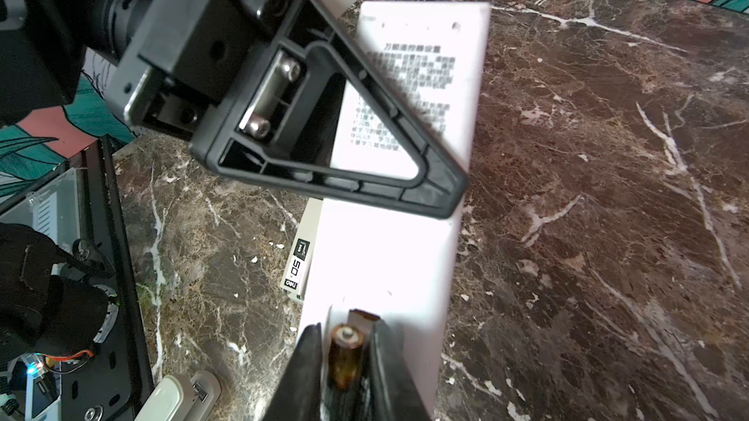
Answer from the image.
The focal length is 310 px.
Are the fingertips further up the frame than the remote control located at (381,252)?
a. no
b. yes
a.
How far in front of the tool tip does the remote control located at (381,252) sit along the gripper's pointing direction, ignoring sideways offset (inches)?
0.7 in.
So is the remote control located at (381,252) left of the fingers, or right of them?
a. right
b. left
a.
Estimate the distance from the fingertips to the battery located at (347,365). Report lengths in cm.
1.5 cm.
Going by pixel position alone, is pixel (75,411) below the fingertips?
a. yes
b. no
a.
